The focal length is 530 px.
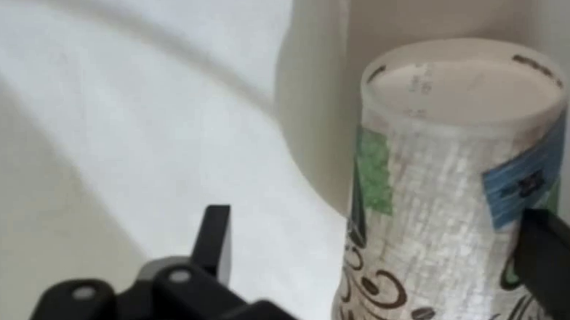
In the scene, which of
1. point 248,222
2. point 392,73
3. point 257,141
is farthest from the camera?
point 248,222

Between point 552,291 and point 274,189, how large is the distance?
12.7cm

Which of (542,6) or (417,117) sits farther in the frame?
(542,6)

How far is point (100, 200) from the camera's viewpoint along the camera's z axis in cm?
25.0

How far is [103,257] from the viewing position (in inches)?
10.99

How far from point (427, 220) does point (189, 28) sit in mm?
104

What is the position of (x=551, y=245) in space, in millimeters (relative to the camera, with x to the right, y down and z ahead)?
(70, 23, 142)

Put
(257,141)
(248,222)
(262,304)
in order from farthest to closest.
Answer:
1. (248,222)
2. (257,141)
3. (262,304)

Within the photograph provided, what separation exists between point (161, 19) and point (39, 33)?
46 millimetres

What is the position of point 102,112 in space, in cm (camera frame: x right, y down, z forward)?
(-7.4, -1.9, 21.5)

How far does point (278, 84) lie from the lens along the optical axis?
8.00 inches

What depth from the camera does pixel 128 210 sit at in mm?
254

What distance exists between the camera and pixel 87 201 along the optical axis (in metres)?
0.25

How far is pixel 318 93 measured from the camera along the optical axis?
0.20m

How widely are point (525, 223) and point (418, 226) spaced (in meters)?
0.03

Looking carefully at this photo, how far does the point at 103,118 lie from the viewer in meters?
0.22

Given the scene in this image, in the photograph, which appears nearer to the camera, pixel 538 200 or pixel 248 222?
pixel 538 200

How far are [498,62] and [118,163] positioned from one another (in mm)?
158

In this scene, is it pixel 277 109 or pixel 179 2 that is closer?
pixel 179 2

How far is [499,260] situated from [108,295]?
0.12 meters

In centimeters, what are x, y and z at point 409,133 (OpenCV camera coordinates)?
(3.5, -0.8, 15.2)

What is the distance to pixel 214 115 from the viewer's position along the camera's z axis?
0.703ft

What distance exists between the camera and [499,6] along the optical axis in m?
0.18
